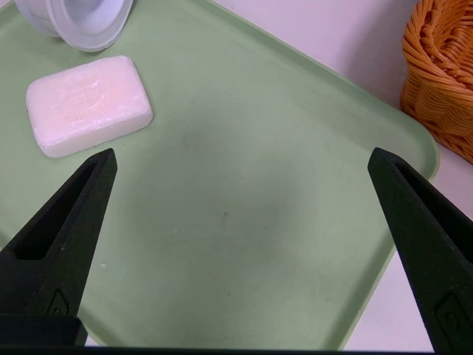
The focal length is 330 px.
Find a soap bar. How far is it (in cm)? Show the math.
Location: (88, 105)
Endpoints: (31, 124), (143, 86)
Apparent span = √((143 − 31)² + (124 − 86)²) = 118 px
True span ≈ 8.5 cm
Depth = focal length × true span ÷ apparent span = 330 × 8.5 ÷ 118 = 23.8 cm
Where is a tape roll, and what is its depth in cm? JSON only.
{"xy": [80, 13], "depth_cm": 26.4}
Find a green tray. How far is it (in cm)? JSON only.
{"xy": [240, 232], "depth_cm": 24.0}
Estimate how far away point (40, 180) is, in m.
0.25
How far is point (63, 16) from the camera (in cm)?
23.6
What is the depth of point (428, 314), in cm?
7.9
